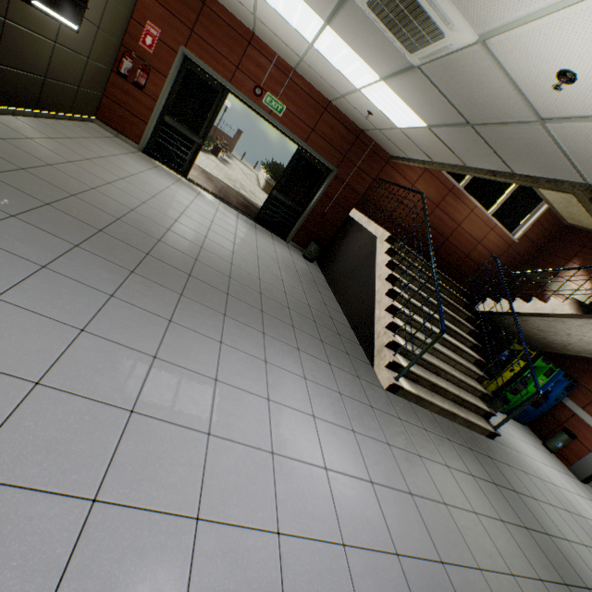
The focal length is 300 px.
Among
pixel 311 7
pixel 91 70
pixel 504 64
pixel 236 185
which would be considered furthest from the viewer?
pixel 236 185

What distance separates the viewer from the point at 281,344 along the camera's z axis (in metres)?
3.49

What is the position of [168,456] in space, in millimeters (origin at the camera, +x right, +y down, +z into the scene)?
(-730, 921, 1698)

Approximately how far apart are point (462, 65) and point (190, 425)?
386cm

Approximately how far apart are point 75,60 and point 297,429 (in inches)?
258

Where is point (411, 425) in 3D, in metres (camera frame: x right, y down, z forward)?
(1.48, 1.66, 3.81)

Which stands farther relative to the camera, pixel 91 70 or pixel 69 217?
pixel 91 70

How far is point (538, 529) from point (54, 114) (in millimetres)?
9257

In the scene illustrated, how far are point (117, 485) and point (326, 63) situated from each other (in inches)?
239

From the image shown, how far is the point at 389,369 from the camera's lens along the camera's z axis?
4441 millimetres

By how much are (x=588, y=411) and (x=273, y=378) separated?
819 centimetres

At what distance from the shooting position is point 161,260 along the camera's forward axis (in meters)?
3.40

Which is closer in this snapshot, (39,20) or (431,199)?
(39,20)

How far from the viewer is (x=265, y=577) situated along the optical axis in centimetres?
150

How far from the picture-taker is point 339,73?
4934 millimetres

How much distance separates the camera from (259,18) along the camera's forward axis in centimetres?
510

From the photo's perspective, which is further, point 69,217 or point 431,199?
point 431,199

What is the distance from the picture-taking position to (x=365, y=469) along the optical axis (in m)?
2.61

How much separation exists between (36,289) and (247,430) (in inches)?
70.8

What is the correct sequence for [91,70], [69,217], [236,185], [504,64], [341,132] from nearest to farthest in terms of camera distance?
[504,64]
[69,217]
[91,70]
[341,132]
[236,185]

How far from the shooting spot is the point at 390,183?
7043 millimetres

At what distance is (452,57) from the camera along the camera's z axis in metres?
2.78

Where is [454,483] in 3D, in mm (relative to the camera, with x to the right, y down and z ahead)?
(1770, 2090, 3303)
